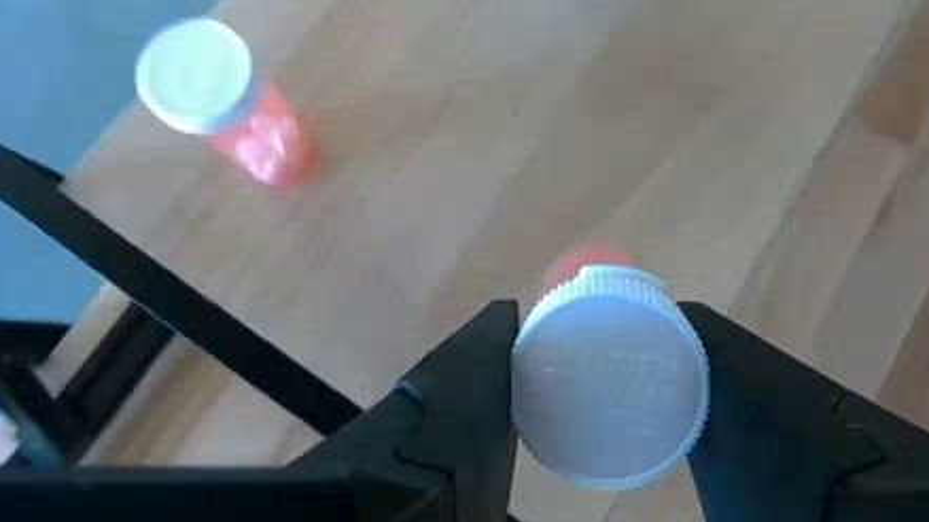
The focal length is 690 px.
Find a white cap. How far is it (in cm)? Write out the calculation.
Position in the image: (194, 64)
Endpoints: (148, 109), (244, 43)
Size in the image = sqrt((244 - 148)^2 + (109 - 43)^2) = 116 px
True size: about 2.6 cm
Distance from the camera = focal length * true size / size in the image = 690 * 2.6 / 116 = 15.5 cm
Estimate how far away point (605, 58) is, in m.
0.228
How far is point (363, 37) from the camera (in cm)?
22.7
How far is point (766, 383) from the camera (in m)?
0.076
